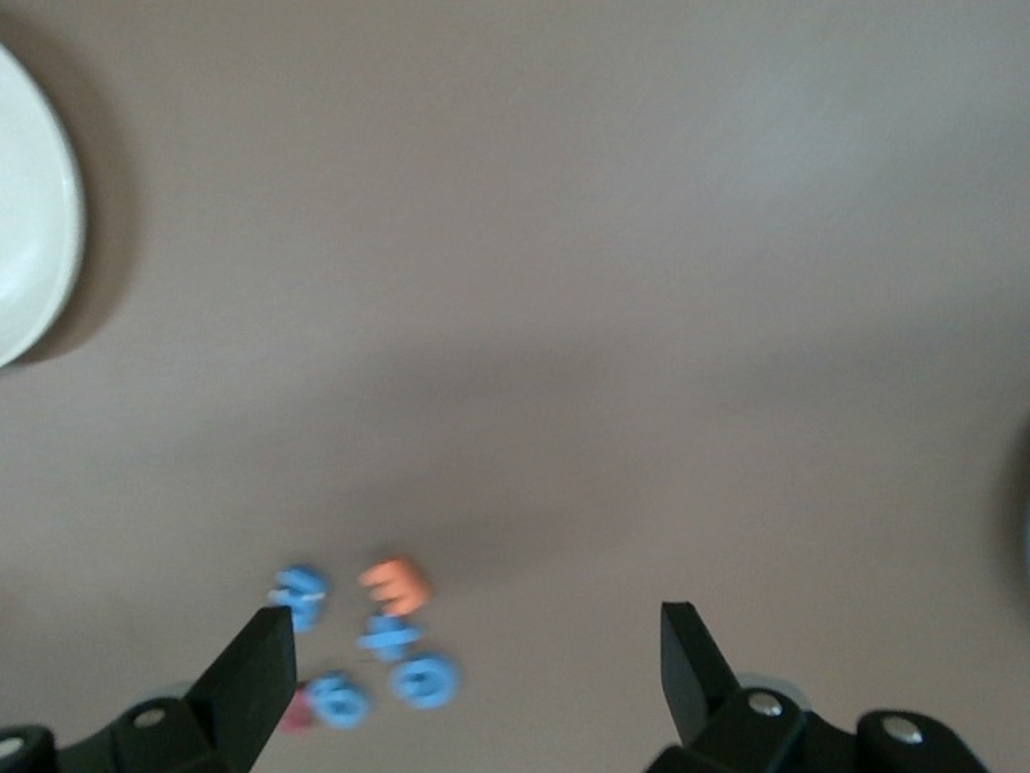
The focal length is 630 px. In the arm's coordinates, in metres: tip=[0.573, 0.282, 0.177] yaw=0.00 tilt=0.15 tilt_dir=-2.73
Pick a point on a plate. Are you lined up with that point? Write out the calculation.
Plate: at (41, 184)
Spot straight below the gripper: (541, 440)
Error right in the image ≈ -0.268 m
Error up in the image ≈ 0.140 m
Image right, in the arm's axes = (cos(yaw), sin(yaw)) = (cos(0.00), sin(0.00)) = (1.000, 0.000)
Image up, in the arm's axes = (-sin(yaw), cos(yaw)) = (0.000, 1.000)
Move = error right × image right + error up × image up = -0.268 × (1.000, 0.000) + 0.140 × (0.000, 1.000) = (-0.268, 0.140) m
Target = tip + move = (0.573, 0.282) + (-0.268, 0.140) = (0.305, 0.422) m
Distance to move = √((-0.268)² + 0.140²) = 0.302 m
Lined up (within 0.02 m)? 0.302 ≥ 0.02, so no
